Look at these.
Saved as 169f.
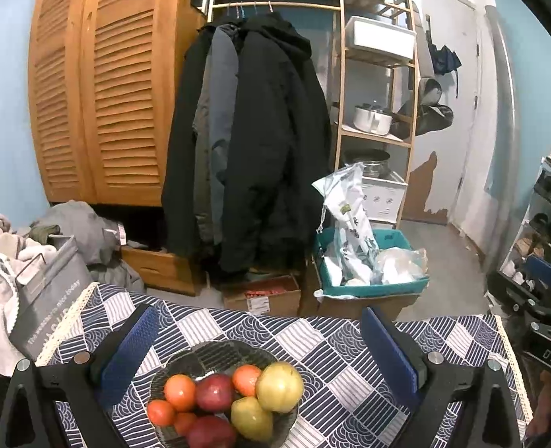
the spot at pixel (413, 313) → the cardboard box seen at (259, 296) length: 75 cm
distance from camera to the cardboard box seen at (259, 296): 82 cm
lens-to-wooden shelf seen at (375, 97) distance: 94 cm
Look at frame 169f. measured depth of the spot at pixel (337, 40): 75 cm
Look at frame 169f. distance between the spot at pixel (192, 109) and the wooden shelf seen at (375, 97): 82 cm
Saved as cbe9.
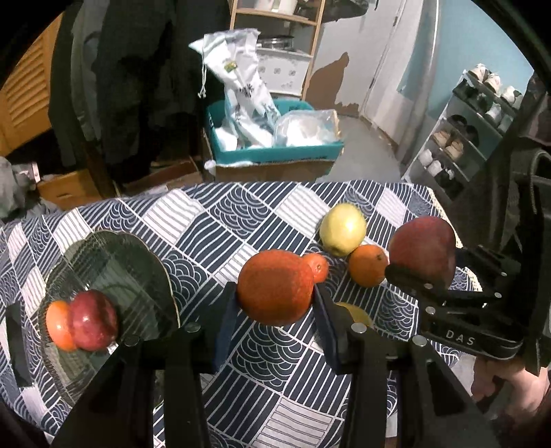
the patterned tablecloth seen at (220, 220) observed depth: 30 cm
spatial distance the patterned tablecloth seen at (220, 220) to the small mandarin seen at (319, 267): 15 cm
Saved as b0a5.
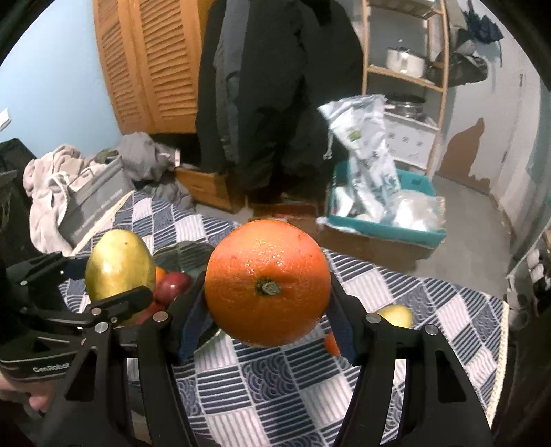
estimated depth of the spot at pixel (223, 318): 8 cm
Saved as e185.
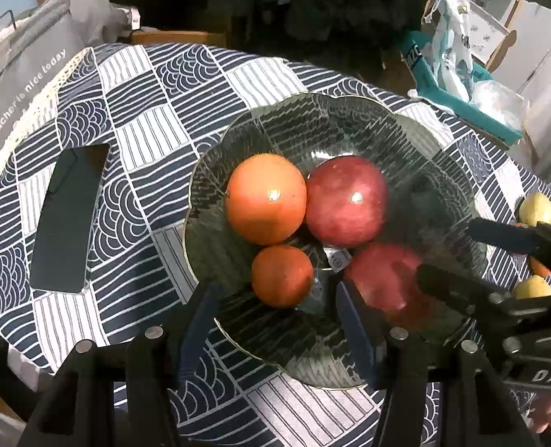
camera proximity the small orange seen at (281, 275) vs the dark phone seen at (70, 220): the small orange
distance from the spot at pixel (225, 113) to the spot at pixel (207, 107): 2 cm
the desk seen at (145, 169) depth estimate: 22 cm
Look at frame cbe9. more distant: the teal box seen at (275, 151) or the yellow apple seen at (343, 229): the teal box
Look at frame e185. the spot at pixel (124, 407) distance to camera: 13 cm
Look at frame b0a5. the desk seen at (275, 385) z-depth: 25 cm
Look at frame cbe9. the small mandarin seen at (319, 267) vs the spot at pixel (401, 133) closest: the small mandarin seen at (319, 267)
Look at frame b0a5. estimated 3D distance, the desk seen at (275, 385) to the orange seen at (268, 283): 28 cm
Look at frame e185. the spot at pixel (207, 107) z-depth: 25 cm
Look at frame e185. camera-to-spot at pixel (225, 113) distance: 25 cm
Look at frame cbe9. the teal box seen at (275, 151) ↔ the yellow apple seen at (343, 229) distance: 28 cm
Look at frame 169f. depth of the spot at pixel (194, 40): 57 cm
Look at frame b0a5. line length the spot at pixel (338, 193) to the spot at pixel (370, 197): 10 cm
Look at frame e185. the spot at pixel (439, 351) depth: 7 cm
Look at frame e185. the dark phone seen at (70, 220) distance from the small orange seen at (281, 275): 20 cm
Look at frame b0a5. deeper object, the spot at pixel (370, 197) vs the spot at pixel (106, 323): the spot at pixel (370, 197)
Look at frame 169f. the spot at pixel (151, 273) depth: 91 cm
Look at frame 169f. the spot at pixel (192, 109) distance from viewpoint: 57 cm
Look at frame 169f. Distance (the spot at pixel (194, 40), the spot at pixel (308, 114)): 43 cm
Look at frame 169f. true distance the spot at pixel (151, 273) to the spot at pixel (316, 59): 117 cm
